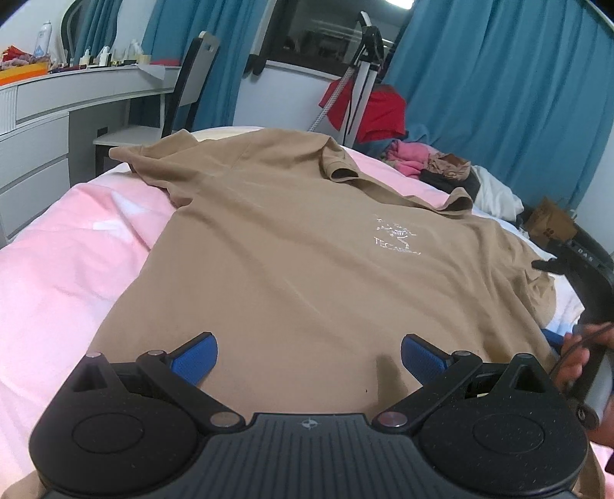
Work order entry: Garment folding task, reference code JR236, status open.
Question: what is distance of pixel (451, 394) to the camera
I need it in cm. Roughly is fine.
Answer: 7 centimetres

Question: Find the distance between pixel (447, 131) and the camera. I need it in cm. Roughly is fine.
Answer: 132 centimetres

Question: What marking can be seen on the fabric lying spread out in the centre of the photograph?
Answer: It bears a small white printed graphic with lettering beneath it.

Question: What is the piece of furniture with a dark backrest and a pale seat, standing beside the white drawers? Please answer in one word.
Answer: Chair

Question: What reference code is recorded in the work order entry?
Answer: The recorded reference code is JR236.

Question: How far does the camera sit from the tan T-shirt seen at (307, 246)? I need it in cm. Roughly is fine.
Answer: 25 centimetres

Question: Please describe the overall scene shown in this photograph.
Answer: The photograph shows a bedroom in which a tan garment is spread out over pink and white bedding, with a black gripper in the foreground. A hand holding a dark device is visible at the right edge. Behind the bed are blue curtains, a pile of clothing, a chair and a white desk with assorted items on it.

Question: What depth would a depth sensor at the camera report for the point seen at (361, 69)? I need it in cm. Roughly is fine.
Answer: 82 centimetres

